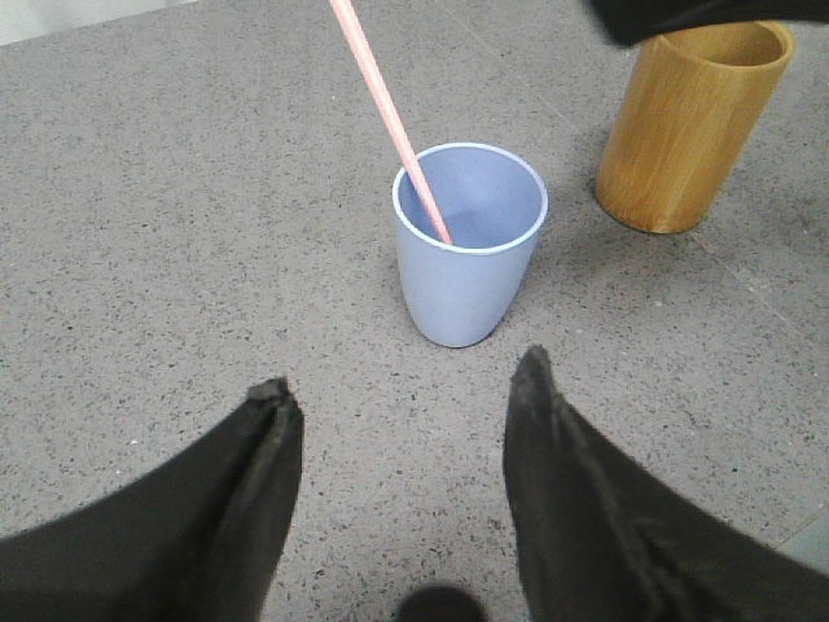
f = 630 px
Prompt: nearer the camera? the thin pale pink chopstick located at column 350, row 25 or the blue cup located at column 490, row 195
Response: The thin pale pink chopstick.

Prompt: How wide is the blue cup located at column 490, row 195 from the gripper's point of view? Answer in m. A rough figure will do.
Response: 0.07 meters.

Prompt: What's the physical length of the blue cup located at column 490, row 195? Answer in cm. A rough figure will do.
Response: 11 centimeters.

